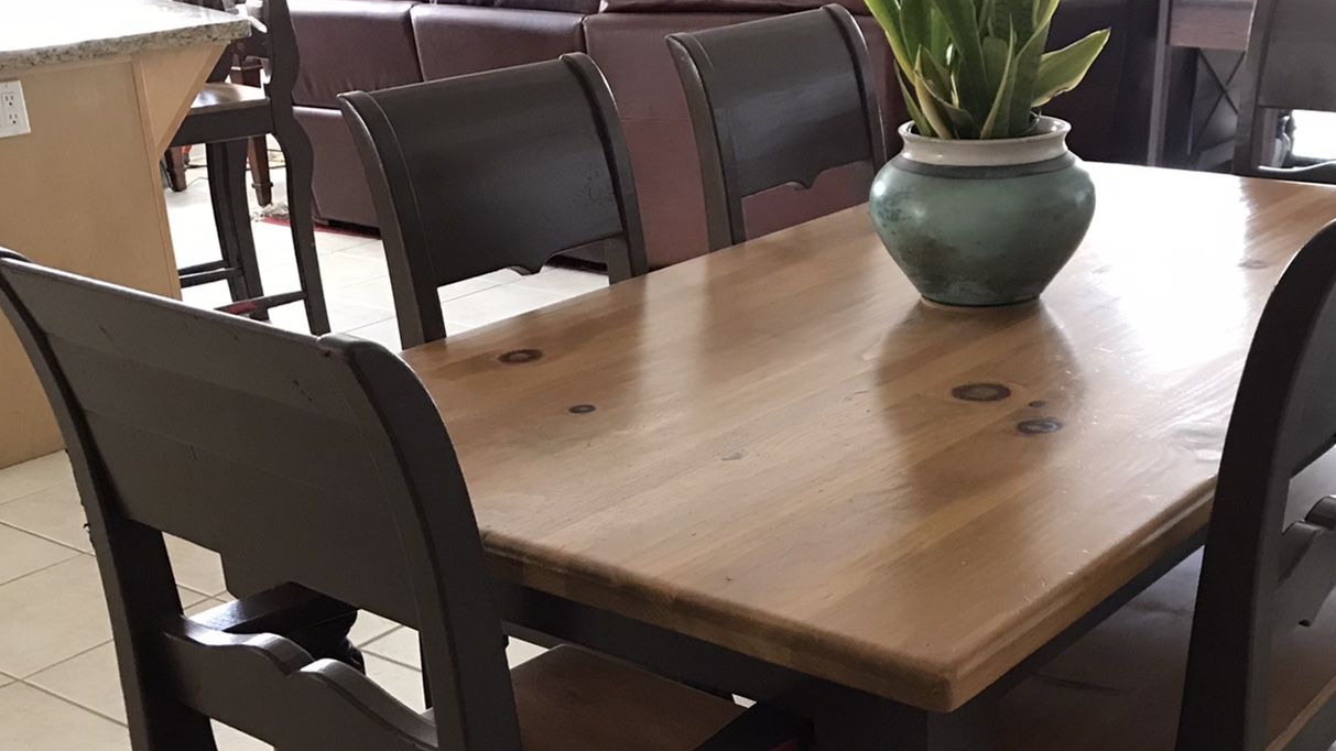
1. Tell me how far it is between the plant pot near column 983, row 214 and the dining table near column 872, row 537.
2.1 feet
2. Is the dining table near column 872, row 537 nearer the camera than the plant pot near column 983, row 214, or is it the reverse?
the dining table
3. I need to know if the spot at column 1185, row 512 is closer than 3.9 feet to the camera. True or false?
false
